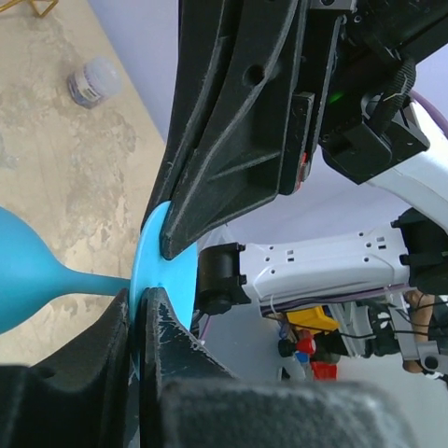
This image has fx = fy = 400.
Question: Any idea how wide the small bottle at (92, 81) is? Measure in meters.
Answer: 0.077 meters

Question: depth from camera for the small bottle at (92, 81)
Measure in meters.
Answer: 0.571 meters

